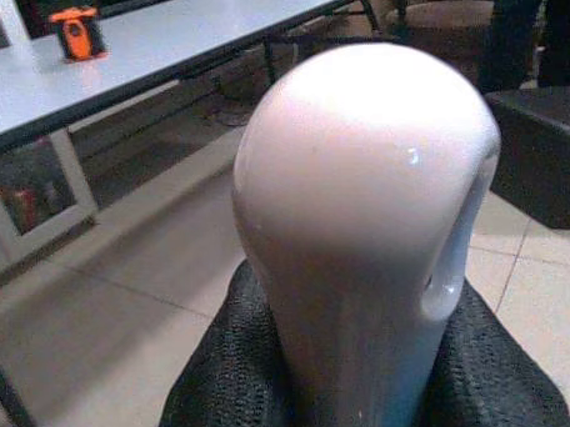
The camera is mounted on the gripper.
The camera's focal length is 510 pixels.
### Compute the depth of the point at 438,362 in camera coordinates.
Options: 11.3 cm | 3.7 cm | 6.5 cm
6.5 cm

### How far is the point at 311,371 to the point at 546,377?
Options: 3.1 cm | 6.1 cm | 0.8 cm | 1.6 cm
3.1 cm

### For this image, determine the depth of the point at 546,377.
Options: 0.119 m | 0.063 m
0.063 m

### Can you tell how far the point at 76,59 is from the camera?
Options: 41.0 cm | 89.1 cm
89.1 cm

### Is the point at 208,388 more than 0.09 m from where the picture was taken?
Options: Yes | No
No

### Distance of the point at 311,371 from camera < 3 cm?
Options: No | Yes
No

